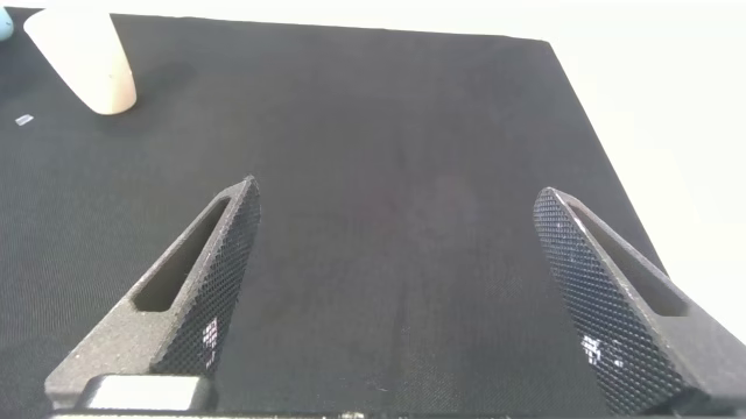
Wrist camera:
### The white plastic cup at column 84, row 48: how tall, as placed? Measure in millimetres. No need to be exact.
The white plastic cup at column 84, row 48 stands 106 millimeters high.

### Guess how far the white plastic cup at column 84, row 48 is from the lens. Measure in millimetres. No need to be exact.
The white plastic cup at column 84, row 48 has a depth from the camera of 389 millimeters.

